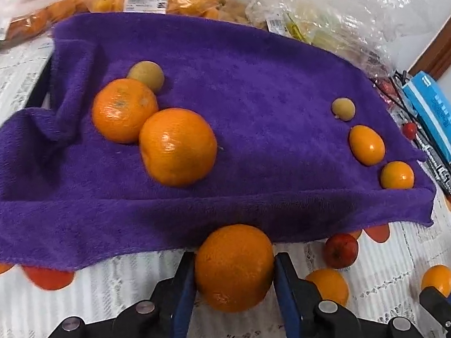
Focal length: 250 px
Which direction, right or left, should a viewer glance to move from the large orange at (177, 140) over to the small red fruit at (341, 248) in this picture? Right.
If this photo were rotated a quarter turn counterclockwise, would the small red fruit at (341, 248) end up above or below the large orange at (177, 140)? Above.
If a waterline drawn on the image rose steadily from its bottom edge, which of the large orange at (177, 140) or the small red fruit at (341, 248) would it reach last? The large orange.
